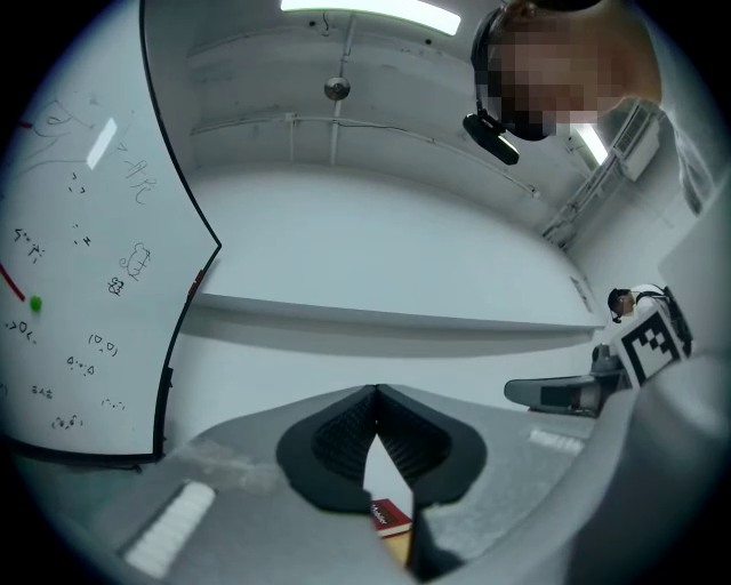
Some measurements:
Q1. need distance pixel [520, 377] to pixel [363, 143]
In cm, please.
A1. 219.9

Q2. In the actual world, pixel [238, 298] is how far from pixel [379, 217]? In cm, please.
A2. 89.9

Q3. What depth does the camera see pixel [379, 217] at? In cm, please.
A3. 103.8

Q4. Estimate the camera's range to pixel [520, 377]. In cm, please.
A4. 78.1

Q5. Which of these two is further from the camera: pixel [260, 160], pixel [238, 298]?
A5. pixel [260, 160]

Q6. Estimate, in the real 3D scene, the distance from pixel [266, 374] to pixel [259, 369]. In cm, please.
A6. 3.6

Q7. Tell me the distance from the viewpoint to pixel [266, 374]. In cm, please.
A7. 59.8

